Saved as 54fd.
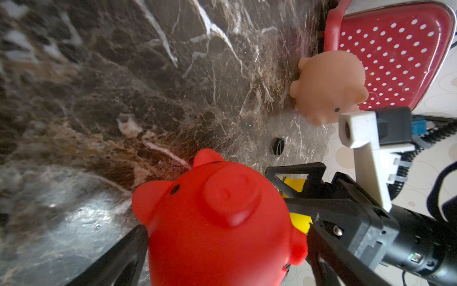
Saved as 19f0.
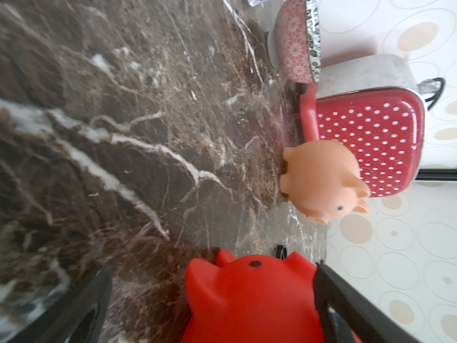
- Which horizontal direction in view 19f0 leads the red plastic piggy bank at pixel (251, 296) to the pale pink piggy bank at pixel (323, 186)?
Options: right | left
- right
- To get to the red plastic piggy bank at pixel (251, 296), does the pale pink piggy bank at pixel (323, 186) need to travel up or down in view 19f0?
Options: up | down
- down
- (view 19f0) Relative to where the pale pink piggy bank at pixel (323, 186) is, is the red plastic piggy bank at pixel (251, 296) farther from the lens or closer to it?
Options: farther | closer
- closer
